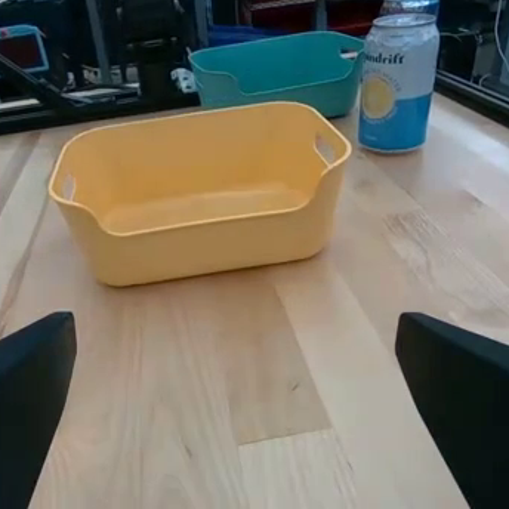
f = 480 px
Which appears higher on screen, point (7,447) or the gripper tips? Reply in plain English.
In the image, the gripper tips appear higher than point (7,447).
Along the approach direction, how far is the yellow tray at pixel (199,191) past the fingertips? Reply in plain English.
The fingertips would draw level with the yellow tray after a forward move of 33.0 centimetres.
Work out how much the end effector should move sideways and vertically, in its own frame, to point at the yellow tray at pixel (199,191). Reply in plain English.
Aligning the claw with the yellow tray at pixel (199,191) in the end effector's frame takes 0.6 centimetres to the left and 5.2 centimetres down.
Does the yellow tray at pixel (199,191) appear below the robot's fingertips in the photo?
No.
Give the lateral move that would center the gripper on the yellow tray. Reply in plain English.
For the fingers to line up with the yellow tray, the hand should shift 0.6 centimetres to the left.
